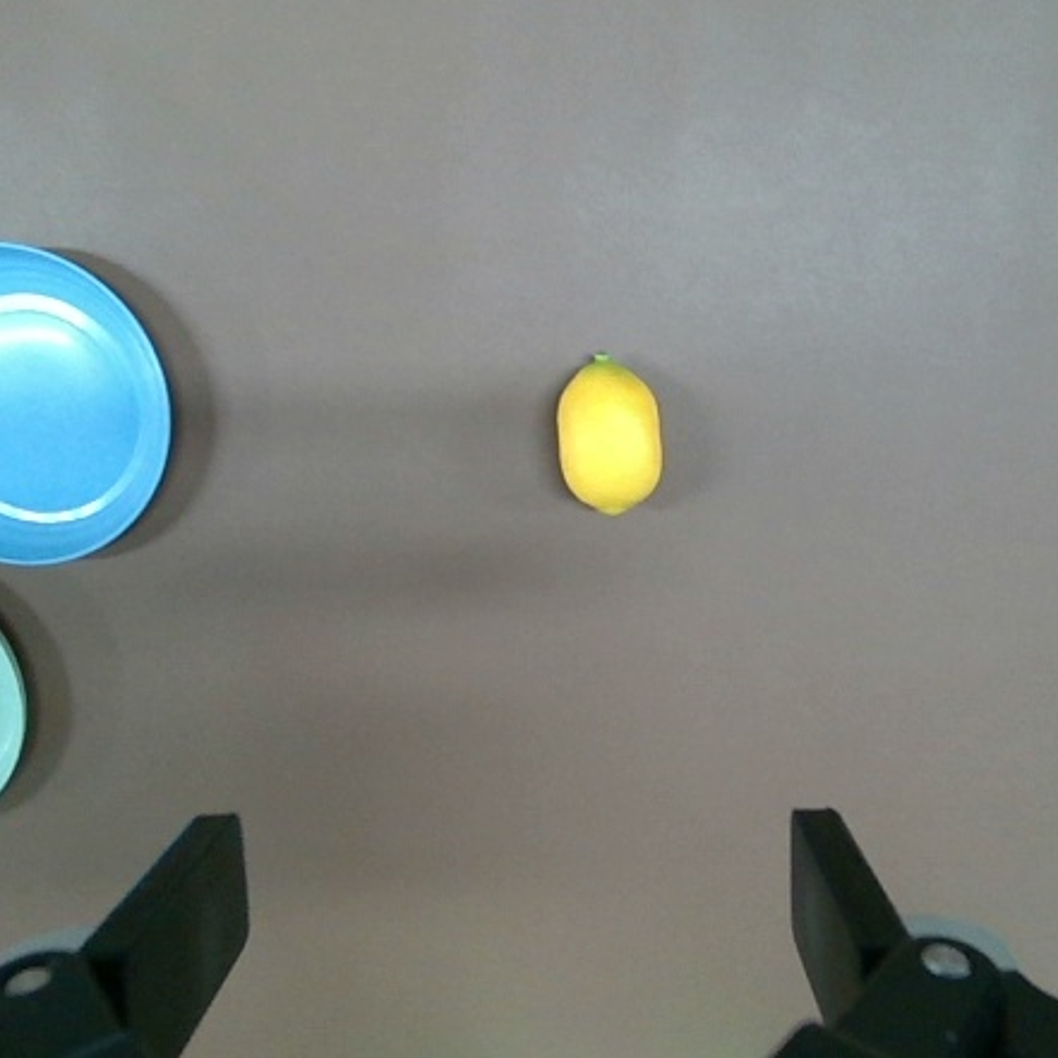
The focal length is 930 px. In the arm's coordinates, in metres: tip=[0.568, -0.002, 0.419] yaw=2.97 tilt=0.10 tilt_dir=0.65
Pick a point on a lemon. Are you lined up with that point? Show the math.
Lemon: at (610, 416)
Where the gripper would land: (597, 475)
Gap right in the picture: about 0.008 m
Gap up in the picture: about 0.032 m
Picture right, in the arm's axes = (cos(yaw), sin(yaw)) = (cos(2.97), sin(2.97)) = (-0.985, 0.171)
Picture up, in the arm's axes = (-sin(yaw), cos(yaw)) = (-0.171, -0.985)
Move = gap right * picture right + gap up * picture up = 0.008 * (-0.985, 0.171) + 0.032 * (-0.171, -0.985) = (-0.013, -0.030) m
Target = tip + move = (0.568, -0.002) + (-0.013, -0.030) = (0.555, -0.032) m
Length of the move = sqrt((-0.013)^2 + (-0.030)^2) = 0.033 m
Lined up (within 0.02 m)? 0.033 >= 0.02, so no
